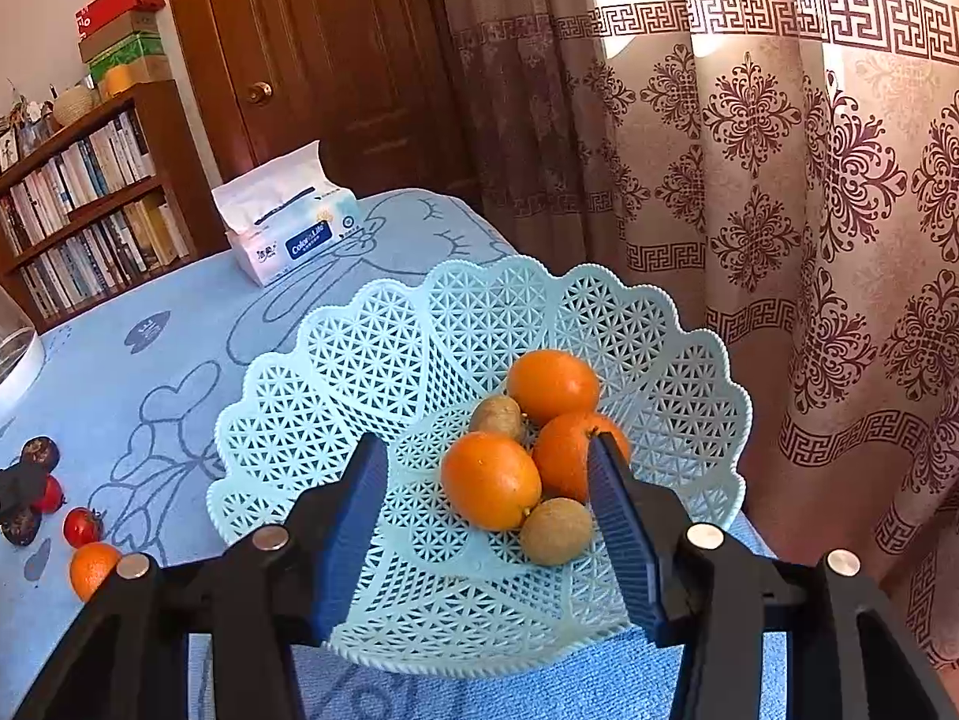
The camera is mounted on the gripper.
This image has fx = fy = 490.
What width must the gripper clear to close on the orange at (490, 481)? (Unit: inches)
1.6 in

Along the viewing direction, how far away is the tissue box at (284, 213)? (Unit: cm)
44.3 cm

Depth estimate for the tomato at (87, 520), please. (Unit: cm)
19.9 cm

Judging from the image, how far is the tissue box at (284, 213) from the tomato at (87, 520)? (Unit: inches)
13.2 in

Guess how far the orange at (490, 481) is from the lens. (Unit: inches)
6.9 in

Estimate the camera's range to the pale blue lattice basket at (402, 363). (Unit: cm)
26.5 cm

